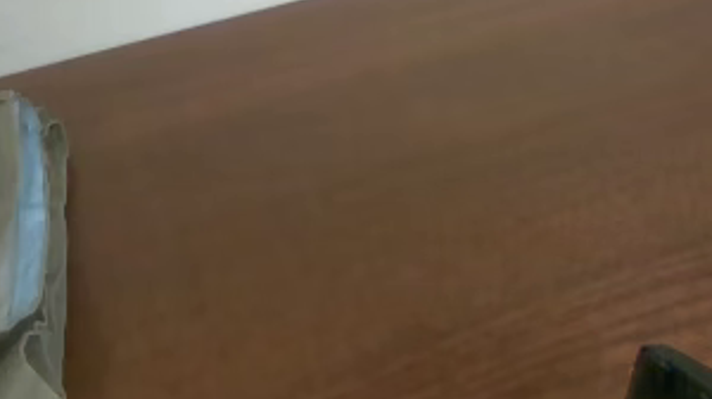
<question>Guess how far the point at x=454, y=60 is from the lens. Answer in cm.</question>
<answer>About 53.3 cm</answer>
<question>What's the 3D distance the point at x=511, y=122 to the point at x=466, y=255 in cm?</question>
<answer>About 12.1 cm</answer>
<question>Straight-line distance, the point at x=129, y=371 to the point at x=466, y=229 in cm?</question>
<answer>About 17.4 cm</answer>
